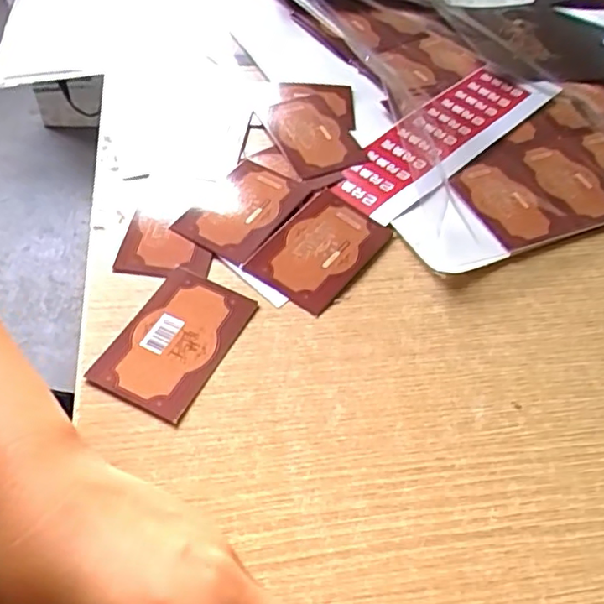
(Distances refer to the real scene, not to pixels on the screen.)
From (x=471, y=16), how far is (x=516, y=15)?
0.04 m

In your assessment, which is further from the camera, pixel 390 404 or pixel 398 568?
pixel 390 404

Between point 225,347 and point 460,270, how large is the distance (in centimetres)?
14.8

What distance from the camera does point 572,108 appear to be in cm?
46.8

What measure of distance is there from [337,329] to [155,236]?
124 mm

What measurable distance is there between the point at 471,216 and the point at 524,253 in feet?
0.13

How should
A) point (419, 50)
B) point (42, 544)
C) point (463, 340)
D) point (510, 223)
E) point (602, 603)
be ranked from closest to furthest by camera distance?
point (42, 544) < point (602, 603) < point (463, 340) < point (510, 223) < point (419, 50)

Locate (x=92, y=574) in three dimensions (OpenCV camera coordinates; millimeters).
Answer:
(-62, 81, 176)

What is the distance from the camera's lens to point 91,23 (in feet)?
2.16

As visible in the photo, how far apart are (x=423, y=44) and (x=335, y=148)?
0.567ft

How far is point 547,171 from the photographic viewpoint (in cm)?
42.2

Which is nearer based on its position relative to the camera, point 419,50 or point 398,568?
point 398,568

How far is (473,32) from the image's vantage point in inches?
20.81

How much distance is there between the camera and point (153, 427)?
284 millimetres

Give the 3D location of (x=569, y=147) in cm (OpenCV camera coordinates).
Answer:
(19.9, -11.5, 44.2)

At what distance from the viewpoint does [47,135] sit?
5.668ft

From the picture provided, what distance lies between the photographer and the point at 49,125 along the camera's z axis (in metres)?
1.72

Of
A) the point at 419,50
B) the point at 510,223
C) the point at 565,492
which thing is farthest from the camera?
the point at 419,50

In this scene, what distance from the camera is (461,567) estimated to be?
25.2 centimetres

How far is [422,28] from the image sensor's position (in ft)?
1.76

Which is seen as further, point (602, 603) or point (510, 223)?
point (510, 223)

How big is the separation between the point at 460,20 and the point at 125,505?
51.2cm

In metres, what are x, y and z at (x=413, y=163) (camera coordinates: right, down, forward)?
(0.079, -0.098, 0.420)
